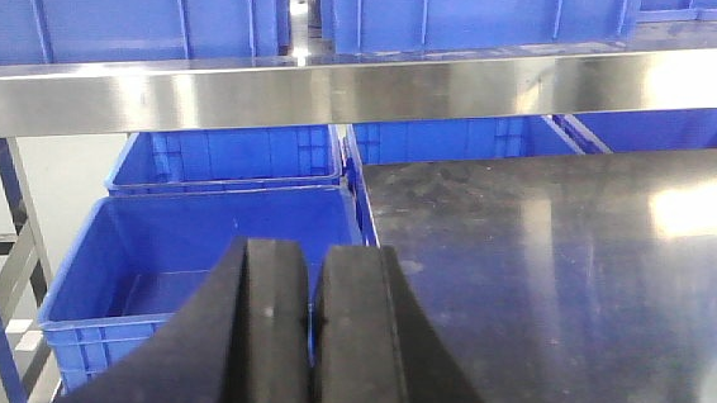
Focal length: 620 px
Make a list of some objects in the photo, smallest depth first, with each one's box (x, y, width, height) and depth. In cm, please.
1. blue plastic crate: [39, 188, 321, 202]; 109.0 cm
2. blue plastic crate: [346, 117, 237, 128]; 128.4 cm
3. blue plastic crate: [106, 125, 236, 70]; 137.0 cm

